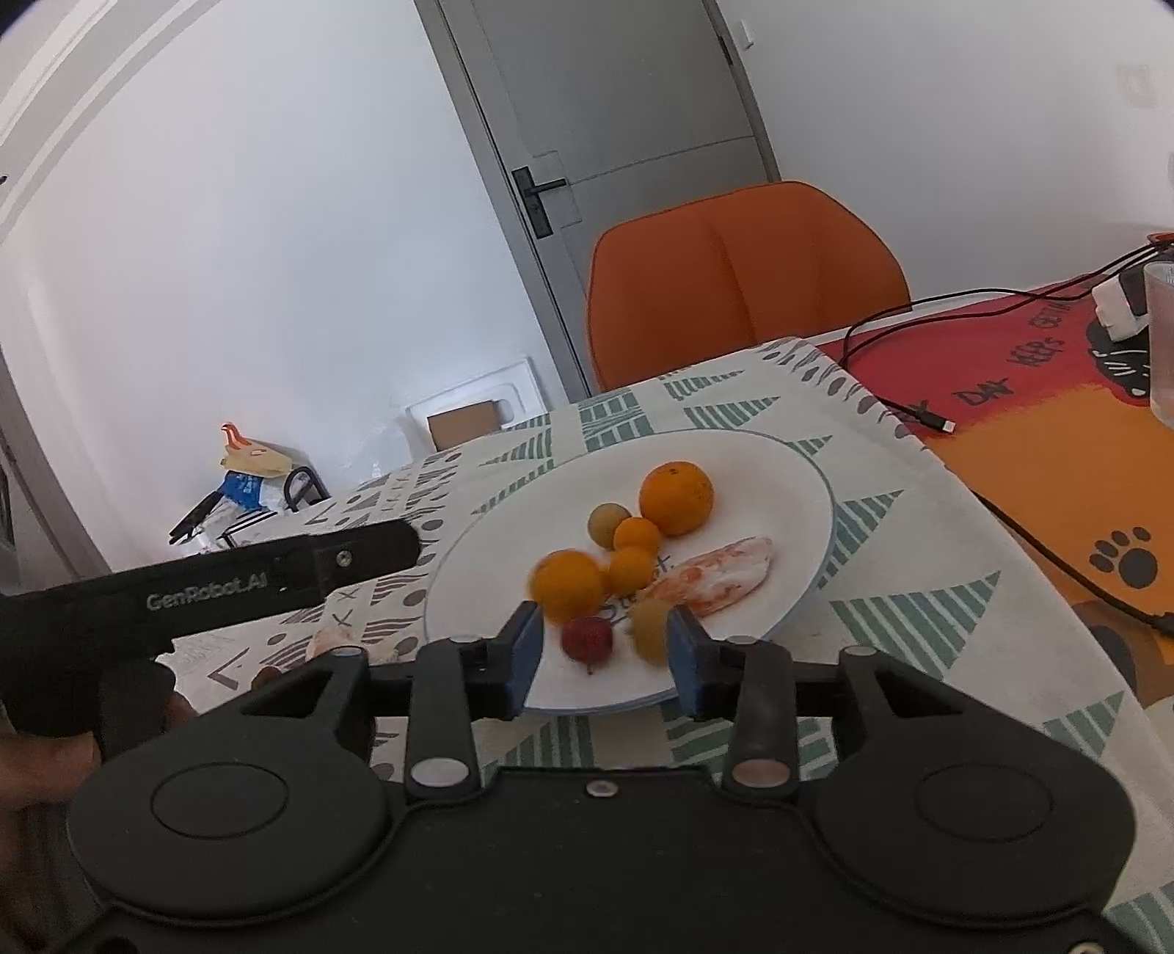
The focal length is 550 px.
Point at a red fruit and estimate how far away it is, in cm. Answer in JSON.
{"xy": [588, 634], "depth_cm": 23.2}
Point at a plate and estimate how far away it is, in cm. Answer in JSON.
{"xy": [772, 492], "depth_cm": 27.0}
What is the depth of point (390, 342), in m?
1.695
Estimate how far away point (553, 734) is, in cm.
21.7
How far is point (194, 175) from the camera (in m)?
1.316
